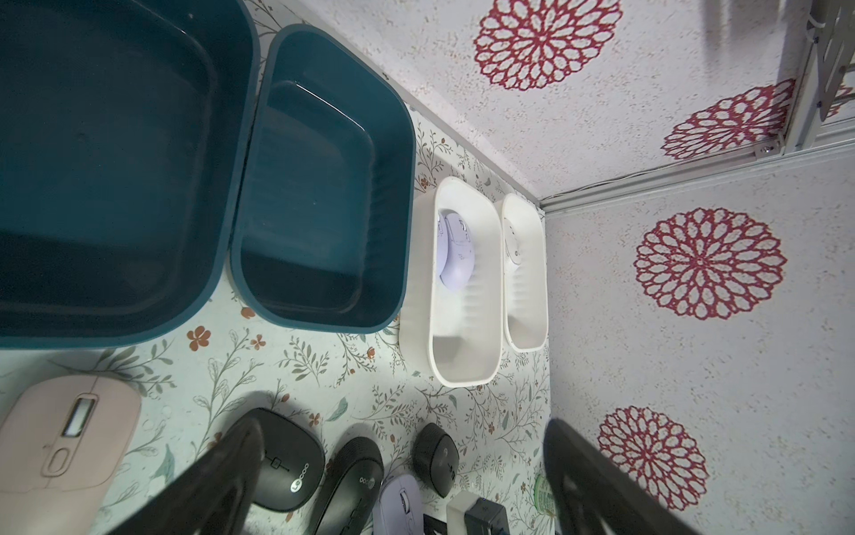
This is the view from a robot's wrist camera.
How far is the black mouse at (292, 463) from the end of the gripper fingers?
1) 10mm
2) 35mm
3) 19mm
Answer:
2) 35mm
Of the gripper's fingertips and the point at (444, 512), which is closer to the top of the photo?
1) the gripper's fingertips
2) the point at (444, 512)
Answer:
1) the gripper's fingertips
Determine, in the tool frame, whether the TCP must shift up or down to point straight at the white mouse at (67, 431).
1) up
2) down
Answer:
2) down
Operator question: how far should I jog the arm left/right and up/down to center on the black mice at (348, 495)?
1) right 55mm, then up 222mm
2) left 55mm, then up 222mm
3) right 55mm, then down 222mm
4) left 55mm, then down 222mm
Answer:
4) left 55mm, then down 222mm
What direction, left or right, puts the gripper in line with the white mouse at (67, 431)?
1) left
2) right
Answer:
1) left
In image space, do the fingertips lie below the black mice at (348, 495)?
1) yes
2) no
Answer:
2) no
